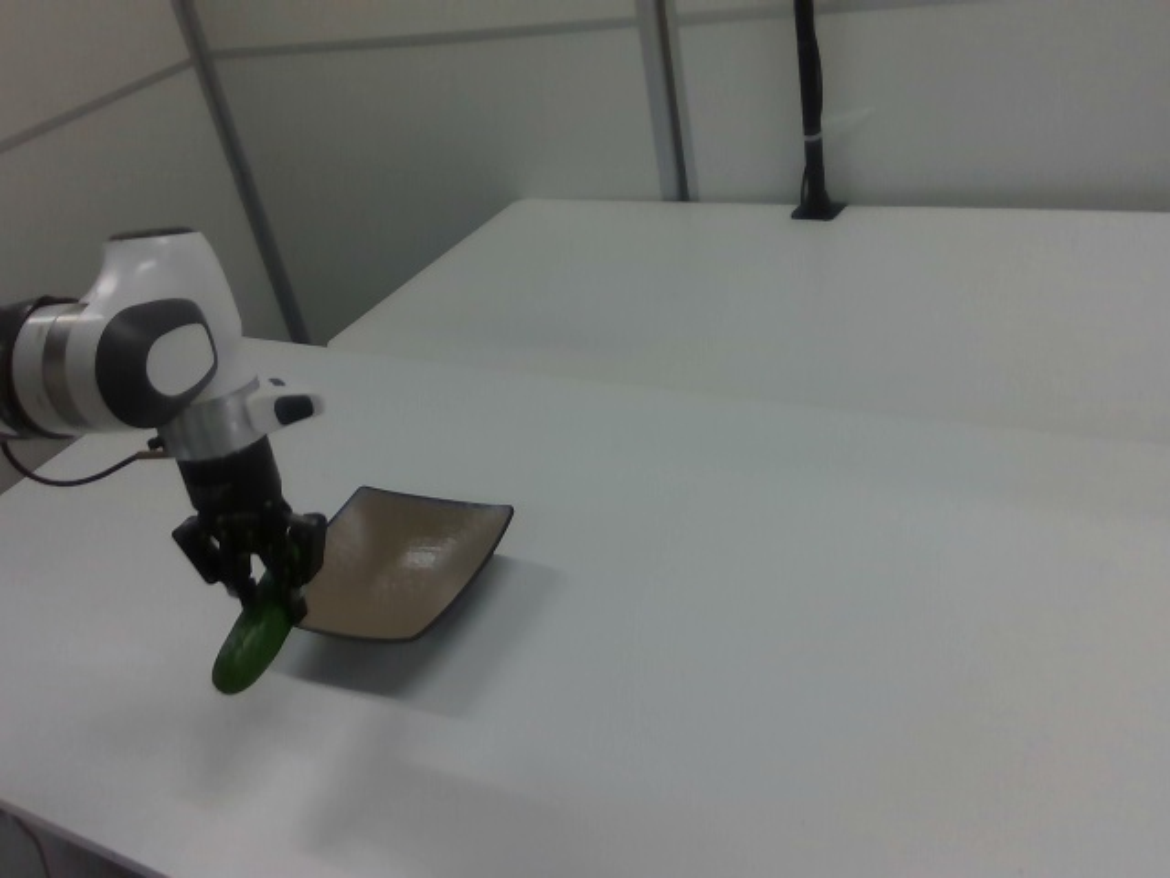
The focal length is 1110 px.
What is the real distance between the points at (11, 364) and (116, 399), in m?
0.082
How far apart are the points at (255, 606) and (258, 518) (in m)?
0.104
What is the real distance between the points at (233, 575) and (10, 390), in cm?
26.4
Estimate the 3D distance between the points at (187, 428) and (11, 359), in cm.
14.0
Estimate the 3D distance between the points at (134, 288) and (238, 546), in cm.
25.9
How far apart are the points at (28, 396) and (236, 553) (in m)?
0.242
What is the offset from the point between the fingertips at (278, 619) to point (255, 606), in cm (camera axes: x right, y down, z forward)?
-2.1, -1.2, -0.1
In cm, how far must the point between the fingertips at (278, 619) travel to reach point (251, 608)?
2.6
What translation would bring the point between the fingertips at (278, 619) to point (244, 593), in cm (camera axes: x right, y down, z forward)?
-2.6, -2.5, -1.6
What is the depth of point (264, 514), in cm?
93.7
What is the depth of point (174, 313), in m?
0.803
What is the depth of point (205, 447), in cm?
88.2
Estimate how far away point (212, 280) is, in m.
0.856
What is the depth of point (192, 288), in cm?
83.8
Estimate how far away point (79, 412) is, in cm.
77.7
